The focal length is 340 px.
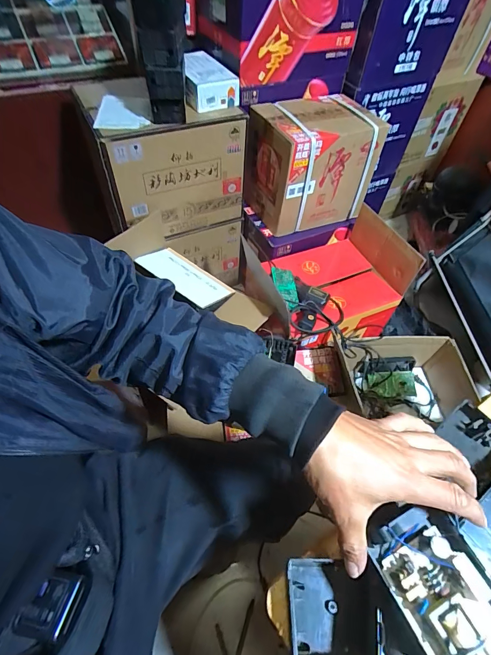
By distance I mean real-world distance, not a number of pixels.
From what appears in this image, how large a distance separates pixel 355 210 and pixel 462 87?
707 millimetres

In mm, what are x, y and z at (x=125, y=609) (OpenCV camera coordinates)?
(-152, 355, 433)

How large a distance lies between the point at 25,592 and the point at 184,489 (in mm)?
227

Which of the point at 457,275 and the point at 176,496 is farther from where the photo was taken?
the point at 457,275

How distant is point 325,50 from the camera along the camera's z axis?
937 millimetres

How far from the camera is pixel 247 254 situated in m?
0.959

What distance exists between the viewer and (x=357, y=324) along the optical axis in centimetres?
102.7

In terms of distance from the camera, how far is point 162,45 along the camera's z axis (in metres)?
0.676

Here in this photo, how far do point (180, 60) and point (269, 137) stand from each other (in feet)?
0.906

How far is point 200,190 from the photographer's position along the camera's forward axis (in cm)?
97.6

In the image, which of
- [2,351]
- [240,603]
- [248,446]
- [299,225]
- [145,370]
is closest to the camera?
[2,351]

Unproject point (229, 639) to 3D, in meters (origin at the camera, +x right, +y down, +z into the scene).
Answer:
(-0.036, 0.686, 0.755)

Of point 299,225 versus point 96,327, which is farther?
point 299,225

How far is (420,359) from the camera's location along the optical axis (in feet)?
3.648

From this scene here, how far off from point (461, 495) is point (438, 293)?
1.116m

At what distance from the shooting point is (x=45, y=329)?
26.3 centimetres

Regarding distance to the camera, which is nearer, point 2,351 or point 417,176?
point 2,351

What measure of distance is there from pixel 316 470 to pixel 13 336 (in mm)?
261

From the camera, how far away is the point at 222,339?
0.326m

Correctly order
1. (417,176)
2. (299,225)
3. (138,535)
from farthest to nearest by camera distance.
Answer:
(417,176), (299,225), (138,535)

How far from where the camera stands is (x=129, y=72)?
988 mm

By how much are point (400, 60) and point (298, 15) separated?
15.45 inches

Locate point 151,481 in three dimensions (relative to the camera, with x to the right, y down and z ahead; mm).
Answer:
(-142, 233, 520)
